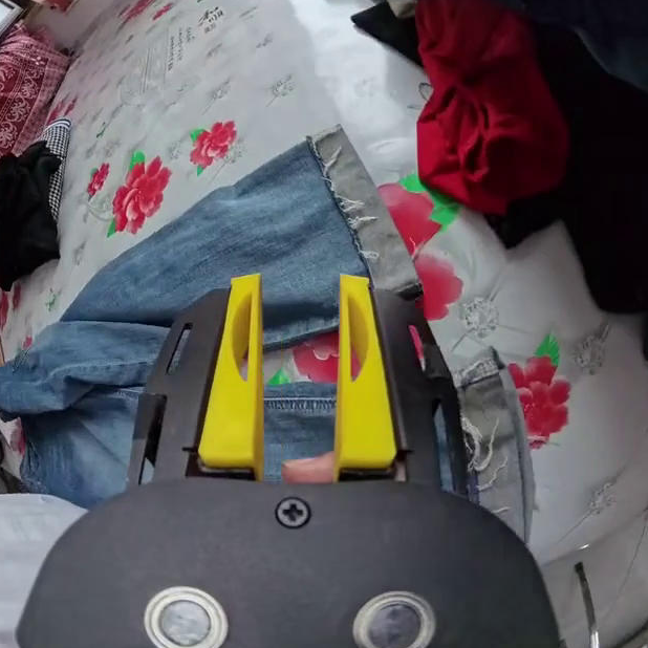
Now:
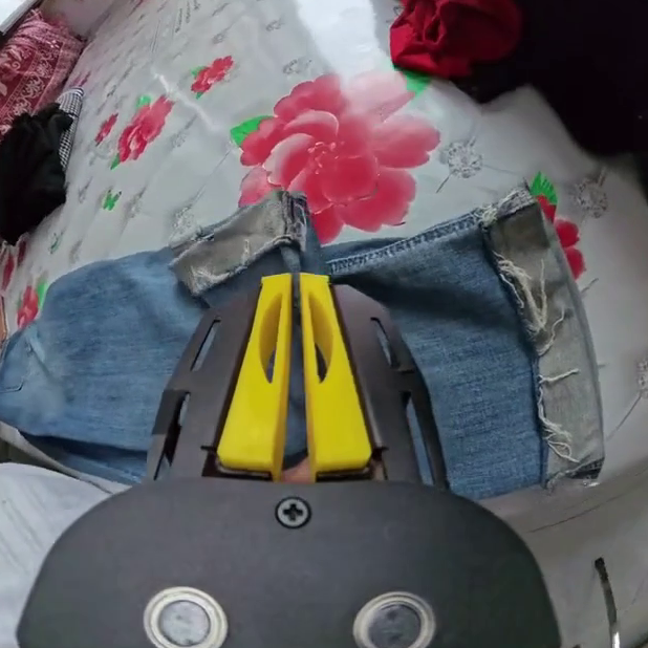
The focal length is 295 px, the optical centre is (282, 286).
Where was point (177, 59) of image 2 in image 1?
[171, 108]
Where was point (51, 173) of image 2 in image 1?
[42, 227]
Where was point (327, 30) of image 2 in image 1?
[344, 110]
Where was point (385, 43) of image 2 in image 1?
[411, 142]
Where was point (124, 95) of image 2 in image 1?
[115, 141]
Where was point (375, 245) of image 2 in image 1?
hidden
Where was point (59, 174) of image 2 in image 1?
[50, 227]
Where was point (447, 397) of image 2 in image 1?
hidden
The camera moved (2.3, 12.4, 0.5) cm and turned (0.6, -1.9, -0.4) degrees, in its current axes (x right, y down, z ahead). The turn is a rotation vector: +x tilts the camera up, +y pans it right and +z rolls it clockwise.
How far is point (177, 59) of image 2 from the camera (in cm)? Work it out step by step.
Match in image 1: (171, 108)
Lens distortion: too large to triangulate
Depth by eye ≈ 43.4 cm
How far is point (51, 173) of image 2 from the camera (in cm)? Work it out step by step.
Match in image 1: (42, 227)
Lens distortion: too large to triangulate
Depth by eye ≈ 50.7 cm
